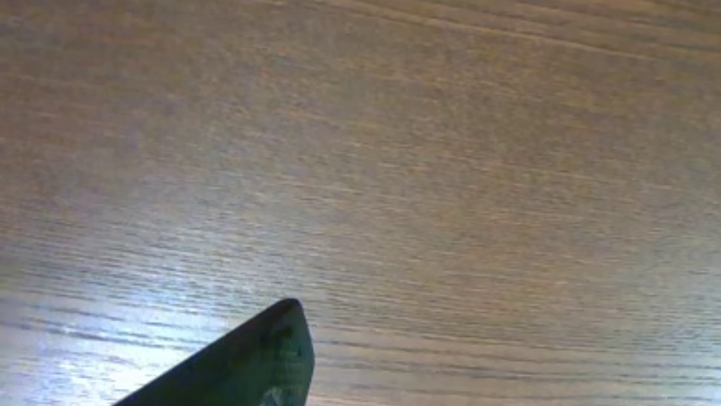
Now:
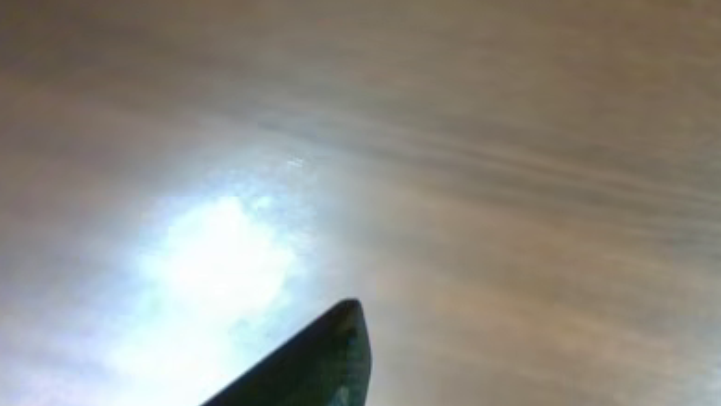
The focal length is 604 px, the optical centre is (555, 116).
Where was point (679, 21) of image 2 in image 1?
[541, 177]
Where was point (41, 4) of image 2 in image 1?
out of view
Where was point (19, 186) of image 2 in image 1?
out of view
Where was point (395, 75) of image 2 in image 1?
[230, 260]
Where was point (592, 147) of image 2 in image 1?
[464, 318]
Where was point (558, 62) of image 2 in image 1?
[415, 231]
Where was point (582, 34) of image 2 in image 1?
[438, 199]
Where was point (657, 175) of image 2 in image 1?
[539, 340]
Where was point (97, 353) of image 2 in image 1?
out of view
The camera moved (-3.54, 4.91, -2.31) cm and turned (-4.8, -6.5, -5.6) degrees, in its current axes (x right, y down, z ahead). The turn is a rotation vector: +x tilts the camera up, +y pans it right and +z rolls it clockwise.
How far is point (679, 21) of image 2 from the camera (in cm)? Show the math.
In image 1: (541, 177)
Lens distortion: small
With the camera's turn undone = (541, 177) rotated by (4.8, 6.5, 5.6) degrees = (606, 128)
Disparity in y = 128 − 21 = 107 px
Pixels from centre = 128 − 116 = 12 px
Depth = (focal length × move down − pixels from centre × move ahead) ÷ disparity = (604 × 4.91 − 12 × (-2.31)) ÷ 107 = (2965.64 − (-27.72)) ÷ 107 = 2993.36 ÷ 107 = 28.0 cm
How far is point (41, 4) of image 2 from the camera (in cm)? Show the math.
In image 1: out of view, so can't triangulate
Depth ≈ 32.3 cm
